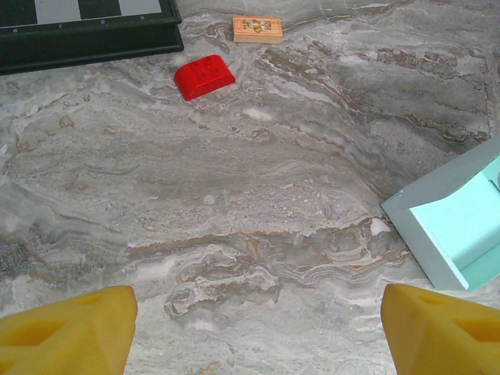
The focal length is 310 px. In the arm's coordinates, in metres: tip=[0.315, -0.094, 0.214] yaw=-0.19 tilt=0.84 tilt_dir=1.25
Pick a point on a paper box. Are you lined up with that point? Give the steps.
Paper box: at (445, 215)
Where the gripper would land, going straight down: (226, 309)
Gap right in the picture ≈ 0.238 m
Gap up in the picture ≈ 0.098 m
Picture right, in the arm's axes = (cos(yaw), sin(yaw)) = (cos(-0.19), sin(-0.19)) = (0.982, -0.189)
Picture up, in the arm's axes = (-sin(yaw), cos(yaw)) = (0.189, 0.982)
Move = gap right * picture right + gap up * picture up = 0.238 * (0.982, -0.189) + 0.098 * (0.189, 0.982) = (0.252, 0.051) m
New position = tip + move = (0.315, -0.094) + (0.252, 0.051) = (0.567, -0.043) m
Distance to move = sqrt(0.252^2 + 0.051^2) = 0.257 m
Lined up (within 0.02 m)? 0.257 >= 0.02, so no
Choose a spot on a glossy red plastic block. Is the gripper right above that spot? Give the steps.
Glossy red plastic block: at (200, 77)
Where the gripper would land, going straight down: (226, 309)
Gap right in the picture ≈ -0.040 m
Gap up in the picture ≈ 0.233 m
Picture right, in the arm's axes = (cos(yaw), sin(yaw)) = (cos(-0.19), sin(-0.19)) = (0.982, -0.189)
Picture up, in the arm's axes = (-sin(yaw), cos(yaw)) = (0.189, 0.982)
Move = gap right * picture right + gap up * picture up = -0.040 * (0.982, -0.189) + 0.233 * (0.189, 0.982) = (0.005, 0.236) m
New position = tip + move = (0.315, -0.094) + (0.005, 0.236) = (0.320, 0.142) m
Distance to move = sqrt(0.005^2 + 0.236^2) = 0.236 m
Lined up (within 0.02 m)? 0.236 >= 0.02, so no
